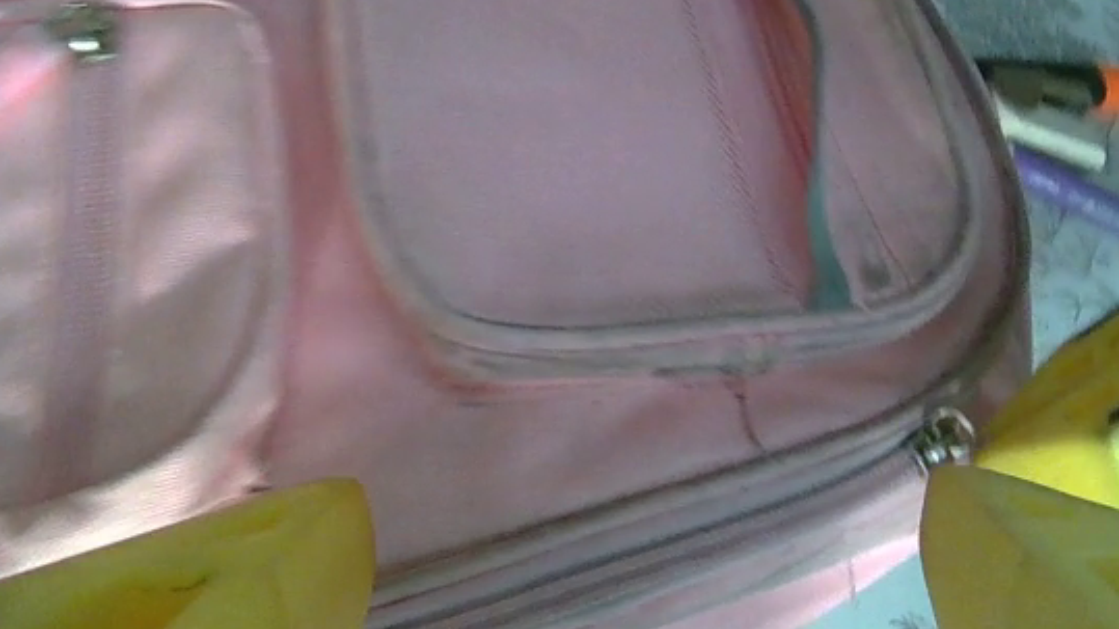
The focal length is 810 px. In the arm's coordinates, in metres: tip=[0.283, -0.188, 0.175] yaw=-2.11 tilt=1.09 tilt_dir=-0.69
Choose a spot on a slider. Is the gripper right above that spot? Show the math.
Slider: pixel (937, 443)
Going straight down, the gripper lands at: (554, 607)
Offset right in the picture ≈ 0.077 m
Offset up in the picture ≈ 0.032 m
Picture right, in the arm's axes = (cos(yaw), sin(yaw)) = (cos(-2.11), sin(-2.11)) = (-0.513, -0.858)
Picture up, in the arm's axes = (-sin(yaw), cos(yaw)) = (0.858, -0.513)
Move = offset right · picture right + offset up · picture up = 0.077 · (-0.513, -0.858) + 0.032 · (0.858, -0.513) = (-0.012, -0.082) m
Goal = tip + move = (0.283, -0.188) + (-0.012, -0.082) = (0.271, -0.270) m
Length of the move = √((-0.012)² + (-0.082)²) = 0.083 m
Lined up (within 0.02 m)? 0.083 ≥ 0.02, so no
